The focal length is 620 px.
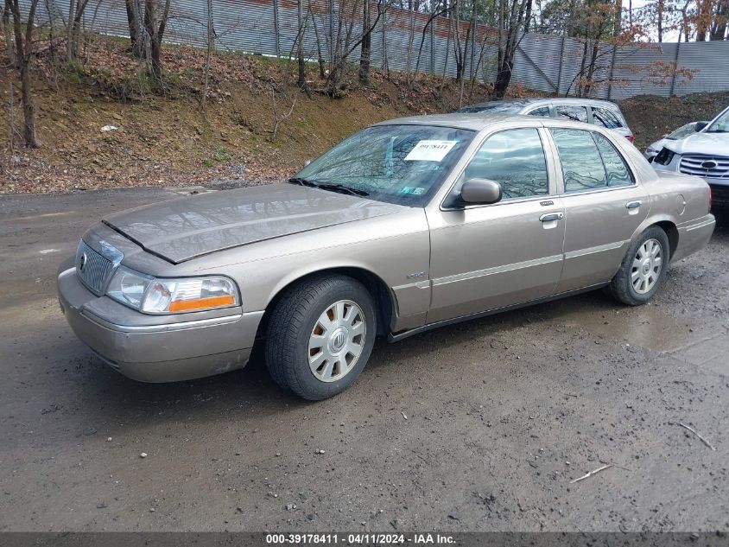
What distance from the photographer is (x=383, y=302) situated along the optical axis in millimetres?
3826

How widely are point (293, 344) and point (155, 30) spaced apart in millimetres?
13194

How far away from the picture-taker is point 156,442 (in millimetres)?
3184

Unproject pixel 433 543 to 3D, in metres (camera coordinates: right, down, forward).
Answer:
(0.29, 1.12, 2.57)

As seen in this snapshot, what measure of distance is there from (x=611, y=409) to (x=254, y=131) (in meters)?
13.2

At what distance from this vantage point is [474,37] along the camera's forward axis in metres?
20.1

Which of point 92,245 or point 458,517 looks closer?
point 458,517

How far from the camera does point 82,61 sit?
14004mm

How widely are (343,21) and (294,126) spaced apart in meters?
3.64

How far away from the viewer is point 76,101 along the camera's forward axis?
13.4 metres

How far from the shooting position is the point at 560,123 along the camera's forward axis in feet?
15.9

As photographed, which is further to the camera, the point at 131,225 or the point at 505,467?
the point at 131,225

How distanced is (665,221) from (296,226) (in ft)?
11.5

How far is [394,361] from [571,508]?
5.51ft

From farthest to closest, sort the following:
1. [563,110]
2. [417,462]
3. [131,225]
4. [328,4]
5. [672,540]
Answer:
[328,4], [563,110], [131,225], [417,462], [672,540]

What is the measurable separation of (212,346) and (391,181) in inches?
66.5

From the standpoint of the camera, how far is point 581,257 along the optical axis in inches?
185

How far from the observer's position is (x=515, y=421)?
3513mm

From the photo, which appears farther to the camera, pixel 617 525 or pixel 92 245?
pixel 92 245

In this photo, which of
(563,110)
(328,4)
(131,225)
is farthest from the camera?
(328,4)

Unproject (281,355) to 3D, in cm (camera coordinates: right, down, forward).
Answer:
(-45, 45, 336)

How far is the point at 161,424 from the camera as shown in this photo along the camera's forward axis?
11.0 ft

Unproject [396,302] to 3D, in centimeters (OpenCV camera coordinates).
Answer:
(19, 18, 377)
